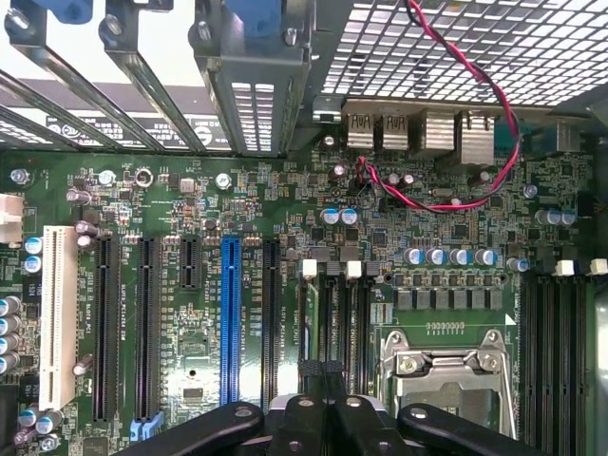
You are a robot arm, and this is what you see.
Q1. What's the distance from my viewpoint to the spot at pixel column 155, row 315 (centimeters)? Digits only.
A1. 19.0

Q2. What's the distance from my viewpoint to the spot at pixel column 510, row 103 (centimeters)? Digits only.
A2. 17.2

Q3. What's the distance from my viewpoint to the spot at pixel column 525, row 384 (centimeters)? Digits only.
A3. 20.8

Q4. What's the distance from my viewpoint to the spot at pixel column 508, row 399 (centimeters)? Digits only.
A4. 20.5

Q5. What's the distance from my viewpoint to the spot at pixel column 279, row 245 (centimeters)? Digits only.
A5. 19.3

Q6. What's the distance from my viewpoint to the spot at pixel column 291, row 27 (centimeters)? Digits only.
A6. 8.8

